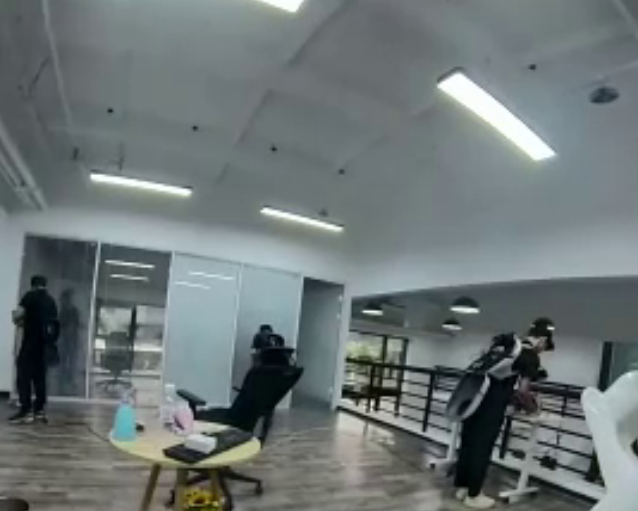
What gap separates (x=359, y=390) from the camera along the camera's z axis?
225.77 inches

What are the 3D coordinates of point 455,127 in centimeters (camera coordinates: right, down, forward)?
(154.9, -151.9, 425.2)

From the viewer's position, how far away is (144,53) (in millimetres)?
3384

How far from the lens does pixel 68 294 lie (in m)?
4.511

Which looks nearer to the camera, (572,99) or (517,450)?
(572,99)

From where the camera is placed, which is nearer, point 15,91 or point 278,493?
point 278,493

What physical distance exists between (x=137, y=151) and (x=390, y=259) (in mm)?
4076

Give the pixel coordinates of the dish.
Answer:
(632, 485)

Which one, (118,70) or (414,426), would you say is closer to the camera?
(118,70)

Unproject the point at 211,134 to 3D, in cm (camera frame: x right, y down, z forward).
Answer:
(-137.9, -165.2, 484.8)

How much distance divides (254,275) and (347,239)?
1.867 metres

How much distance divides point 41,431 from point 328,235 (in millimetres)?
5360

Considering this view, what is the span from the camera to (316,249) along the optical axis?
656.5 centimetres

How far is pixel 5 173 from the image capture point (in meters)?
3.342

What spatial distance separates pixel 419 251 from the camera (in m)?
5.343

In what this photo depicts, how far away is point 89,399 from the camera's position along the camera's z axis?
4.269 metres

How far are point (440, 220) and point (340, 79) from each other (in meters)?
2.305

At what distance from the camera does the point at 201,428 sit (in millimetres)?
1353
